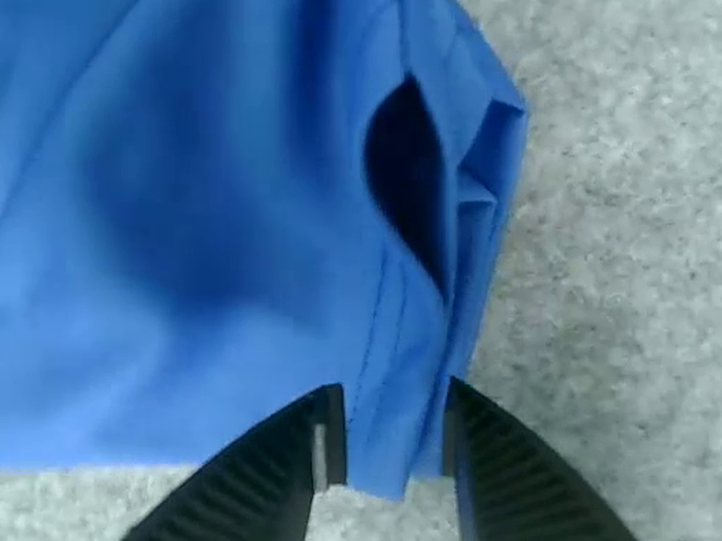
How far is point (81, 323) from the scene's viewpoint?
129mm

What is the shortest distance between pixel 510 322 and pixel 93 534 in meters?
0.116

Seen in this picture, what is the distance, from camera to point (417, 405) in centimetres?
12.8

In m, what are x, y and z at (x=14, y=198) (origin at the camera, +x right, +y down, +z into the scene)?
(-0.064, -0.013, 0.122)

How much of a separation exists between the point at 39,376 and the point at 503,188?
101 millimetres

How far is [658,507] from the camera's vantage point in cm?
15.5

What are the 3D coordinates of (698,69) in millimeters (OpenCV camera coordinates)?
(63, -38, 120)

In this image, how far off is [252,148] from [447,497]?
0.308 ft

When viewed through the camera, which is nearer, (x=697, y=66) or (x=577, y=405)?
(x=697, y=66)

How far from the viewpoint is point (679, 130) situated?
0.124 metres

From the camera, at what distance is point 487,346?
0.465 ft

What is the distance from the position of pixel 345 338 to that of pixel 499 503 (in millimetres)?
51

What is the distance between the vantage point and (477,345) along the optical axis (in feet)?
0.464

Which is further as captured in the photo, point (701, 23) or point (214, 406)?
point (214, 406)

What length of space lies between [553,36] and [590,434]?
0.089 metres

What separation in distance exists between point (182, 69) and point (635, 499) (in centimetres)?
14.0

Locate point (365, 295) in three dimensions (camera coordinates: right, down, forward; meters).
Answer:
(0.001, 0.005, 0.132)

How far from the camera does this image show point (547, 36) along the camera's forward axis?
0.118 m

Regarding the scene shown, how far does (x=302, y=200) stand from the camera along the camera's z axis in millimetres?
127

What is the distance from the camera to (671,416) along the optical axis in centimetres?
14.6

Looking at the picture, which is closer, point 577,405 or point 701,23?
point 701,23
